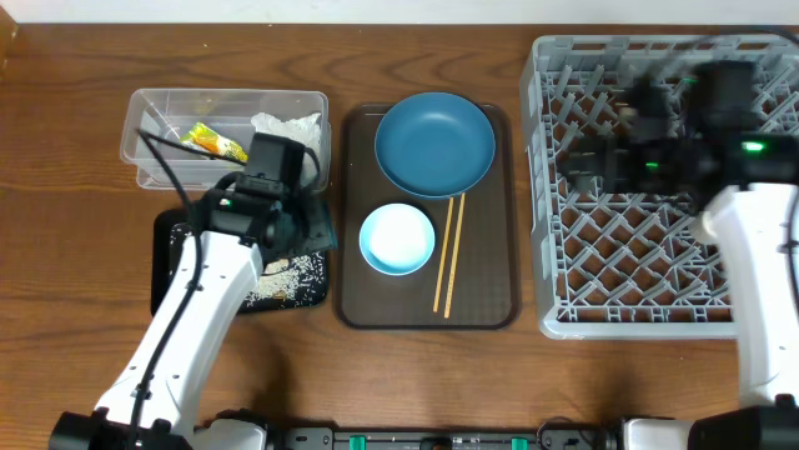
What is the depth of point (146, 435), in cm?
39.8
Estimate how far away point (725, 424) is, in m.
0.432
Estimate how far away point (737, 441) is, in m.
0.416
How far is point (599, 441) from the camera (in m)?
0.724
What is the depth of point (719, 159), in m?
0.481
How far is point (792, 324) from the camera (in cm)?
41.8
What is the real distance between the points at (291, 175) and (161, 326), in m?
0.224
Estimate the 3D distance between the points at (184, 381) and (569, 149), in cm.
48.7
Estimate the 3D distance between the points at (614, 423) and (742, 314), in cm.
31.0
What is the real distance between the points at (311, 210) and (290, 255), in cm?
6.2
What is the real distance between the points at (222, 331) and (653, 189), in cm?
47.0
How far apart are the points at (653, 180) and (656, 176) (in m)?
0.008
